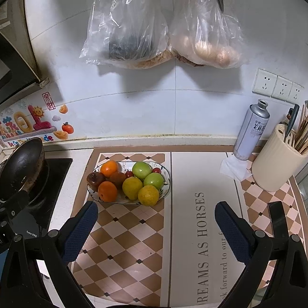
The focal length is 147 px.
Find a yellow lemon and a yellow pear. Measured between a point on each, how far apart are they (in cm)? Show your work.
Yellow lemon: at (148, 195), depth ≈ 37.4 cm
Yellow pear: at (132, 187), depth ≈ 40.6 cm
Difference in the image plane ≈ 4.7 cm
Depth difference = 40.6 − 37.4 = 3.2 cm
Total distance = √(difference in the image plane² + depth difference²) = √(4.7² + 3.2²) = 5.7 cm
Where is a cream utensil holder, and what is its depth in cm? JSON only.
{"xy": [278, 160], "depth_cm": 32.9}
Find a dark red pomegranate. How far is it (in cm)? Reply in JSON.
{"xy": [95, 179], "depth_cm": 42.1}
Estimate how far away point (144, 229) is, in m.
0.386
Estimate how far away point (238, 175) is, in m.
0.458
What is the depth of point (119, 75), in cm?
37.2
